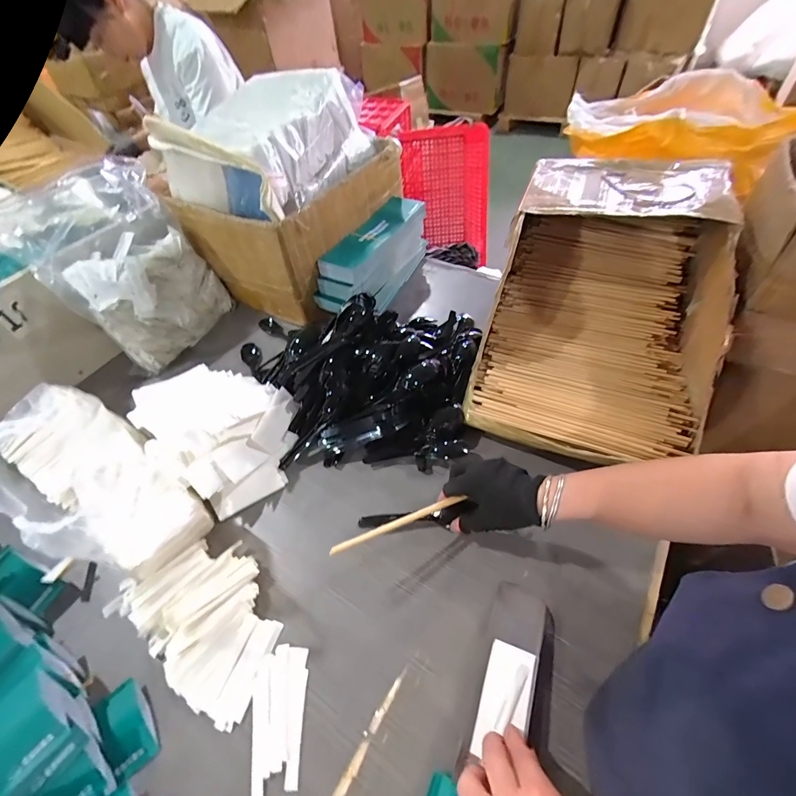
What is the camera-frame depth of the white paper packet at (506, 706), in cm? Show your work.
Opposite edges: (505, 642), (479, 759)
Physical size across the view: about 11.6 cm
Size in the image = sqrt((505 - 479)^2 + (759 - 642)^2) = 120 px
Focal length: about 380 px
Depth = focal length * physical size / size in the image = 380 * 11.6 / 120 = 36.7 cm
